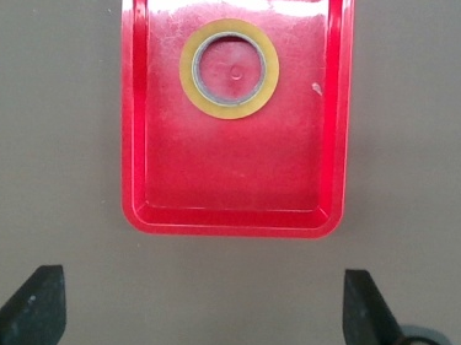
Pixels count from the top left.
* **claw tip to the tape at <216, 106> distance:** 380 millimetres.
